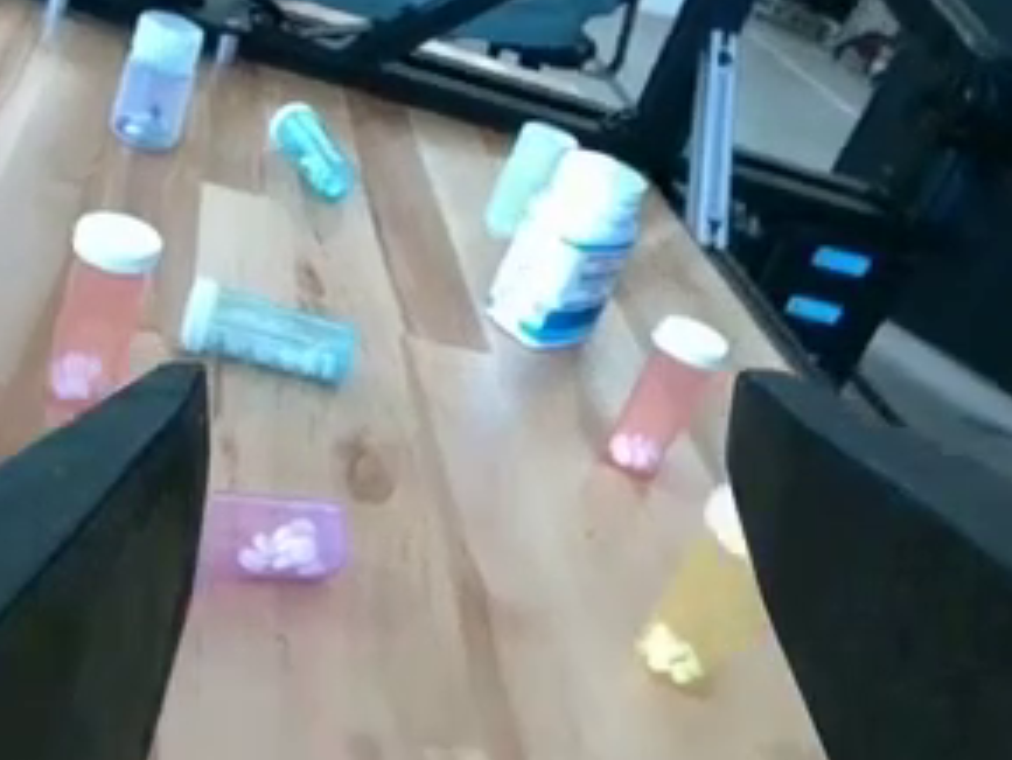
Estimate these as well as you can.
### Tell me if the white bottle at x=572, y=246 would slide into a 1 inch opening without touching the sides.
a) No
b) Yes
a

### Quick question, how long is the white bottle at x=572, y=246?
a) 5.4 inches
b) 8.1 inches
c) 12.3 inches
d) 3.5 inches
d

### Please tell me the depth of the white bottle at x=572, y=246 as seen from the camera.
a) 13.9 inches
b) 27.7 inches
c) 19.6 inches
c

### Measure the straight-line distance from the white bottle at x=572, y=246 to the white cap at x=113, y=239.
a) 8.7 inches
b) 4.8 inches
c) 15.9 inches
a

